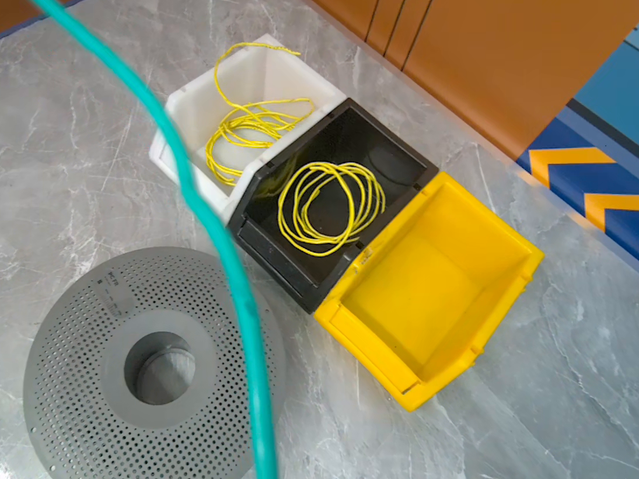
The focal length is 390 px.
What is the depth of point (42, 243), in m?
0.413
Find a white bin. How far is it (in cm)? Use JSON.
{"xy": [259, 74], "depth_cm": 46.1}
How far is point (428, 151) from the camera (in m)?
0.502
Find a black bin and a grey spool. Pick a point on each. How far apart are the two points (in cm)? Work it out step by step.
Black bin: pixel (348, 135), depth ≈ 43.3 cm
Grey spool: pixel (142, 451), depth ≈ 28.4 cm
Difference across the image ≈ 32.4 cm
Depth difference = 43.3 - 28.4 = 14.9 cm
Total distance = √(difference across the image² + depth difference²) = √(32.4² + 14.9²) = 35.7 cm
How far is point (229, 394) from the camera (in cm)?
30.5
